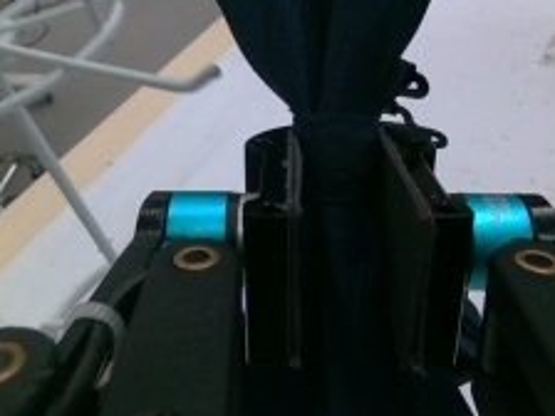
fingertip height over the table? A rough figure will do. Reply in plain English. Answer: I'd estimate 19 cm.
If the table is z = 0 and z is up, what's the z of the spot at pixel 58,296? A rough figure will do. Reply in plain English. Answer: Its height is 0 cm.
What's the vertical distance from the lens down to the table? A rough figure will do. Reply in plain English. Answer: The camera is at 27 cm.
